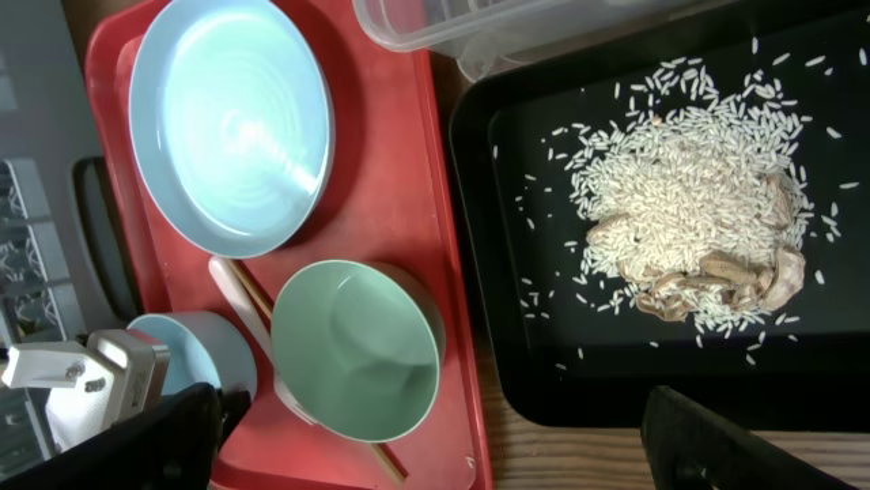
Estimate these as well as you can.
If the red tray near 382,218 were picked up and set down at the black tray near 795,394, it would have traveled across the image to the right.
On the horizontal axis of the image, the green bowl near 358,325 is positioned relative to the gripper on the left.
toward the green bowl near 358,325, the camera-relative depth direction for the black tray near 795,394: farther
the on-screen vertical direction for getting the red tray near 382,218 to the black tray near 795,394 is down
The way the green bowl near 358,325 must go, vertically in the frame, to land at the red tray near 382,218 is up.
